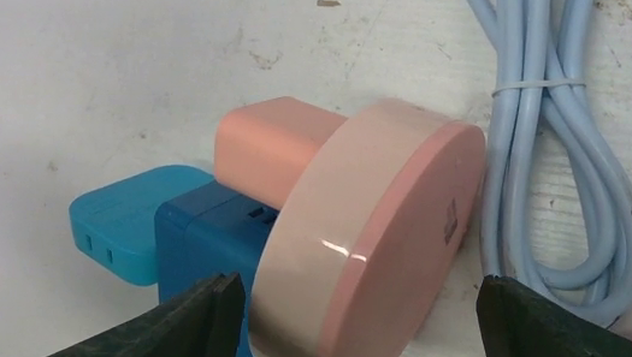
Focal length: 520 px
From where the picture was taken, point [77, 144] is about 32.2cm away.
Looking through the camera, point [164, 196] is about 23.3cm away.
Looking through the camera, point [323, 256] is about 12.7cm away.
By my estimate, point [512, 351] is 11.1cm from the camera.
